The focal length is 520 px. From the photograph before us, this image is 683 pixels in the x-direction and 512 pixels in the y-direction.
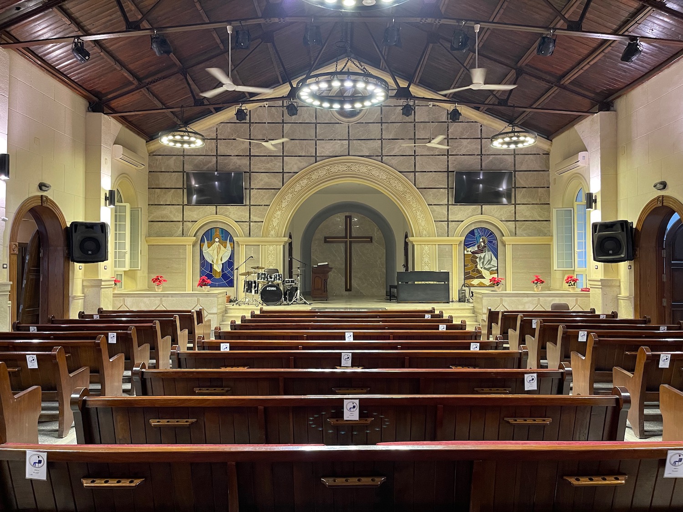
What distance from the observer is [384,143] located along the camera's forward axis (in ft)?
45.2

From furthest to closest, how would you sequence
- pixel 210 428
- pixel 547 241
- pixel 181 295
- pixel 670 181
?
pixel 547 241 > pixel 181 295 > pixel 670 181 > pixel 210 428

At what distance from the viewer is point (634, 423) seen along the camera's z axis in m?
3.78

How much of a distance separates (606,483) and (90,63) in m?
9.98

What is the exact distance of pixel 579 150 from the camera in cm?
1177

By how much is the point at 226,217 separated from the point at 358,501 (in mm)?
12659

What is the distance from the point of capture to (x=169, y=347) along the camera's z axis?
552cm

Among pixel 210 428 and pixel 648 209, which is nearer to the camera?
pixel 210 428

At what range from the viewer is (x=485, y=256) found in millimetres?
13766

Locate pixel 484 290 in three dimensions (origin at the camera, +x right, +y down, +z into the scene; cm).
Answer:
(336, 81, 1224)

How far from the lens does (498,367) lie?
12.3 ft

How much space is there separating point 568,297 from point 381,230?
788cm

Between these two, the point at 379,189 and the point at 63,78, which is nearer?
the point at 63,78

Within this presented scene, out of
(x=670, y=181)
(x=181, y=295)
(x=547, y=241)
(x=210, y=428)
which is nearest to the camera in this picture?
(x=210, y=428)

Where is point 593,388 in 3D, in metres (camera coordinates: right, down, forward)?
(2.19, 1.16, 4.55)

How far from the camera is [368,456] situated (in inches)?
56.5

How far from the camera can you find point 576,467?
1.52 meters

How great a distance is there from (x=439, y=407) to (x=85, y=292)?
9749 millimetres

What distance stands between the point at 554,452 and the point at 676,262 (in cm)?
1007

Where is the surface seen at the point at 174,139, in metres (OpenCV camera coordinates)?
(-3.49, -2.43, 10.93)

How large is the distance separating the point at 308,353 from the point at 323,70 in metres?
11.7

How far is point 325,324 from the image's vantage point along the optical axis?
6.05 metres
